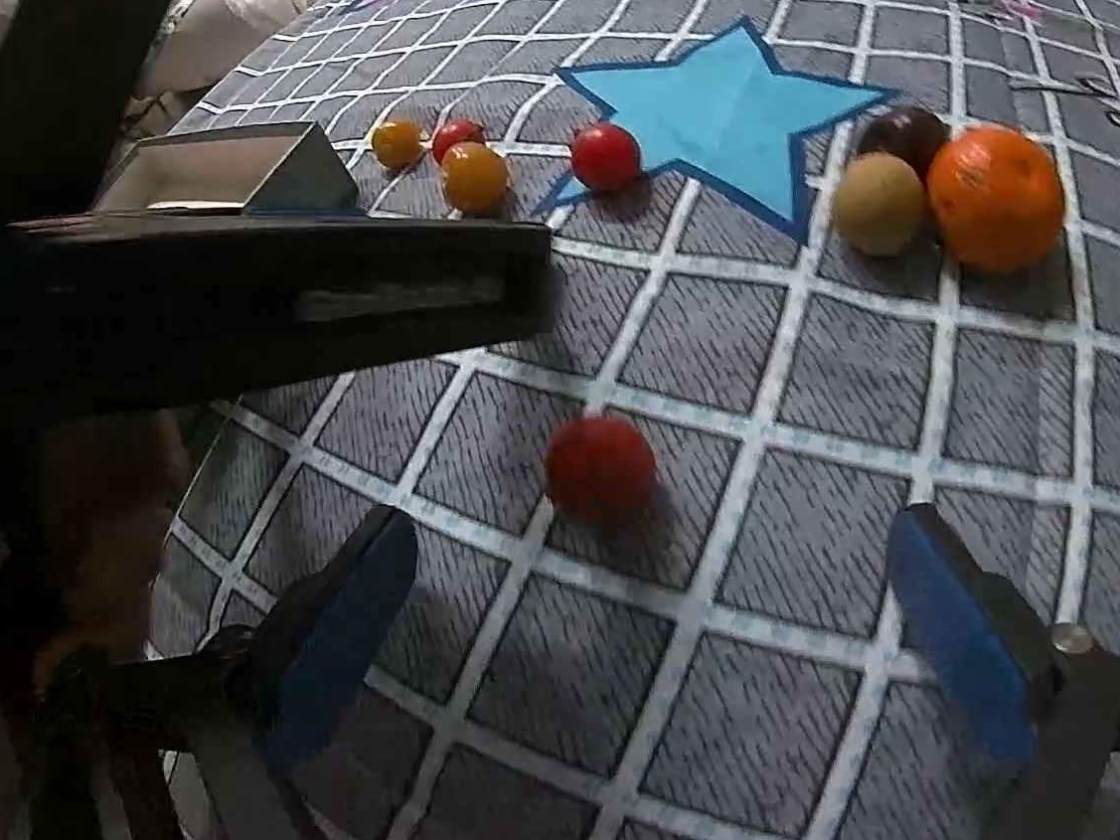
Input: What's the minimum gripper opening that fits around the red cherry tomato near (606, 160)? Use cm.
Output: 2.1
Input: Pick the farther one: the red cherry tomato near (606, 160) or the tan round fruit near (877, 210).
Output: red cherry tomato
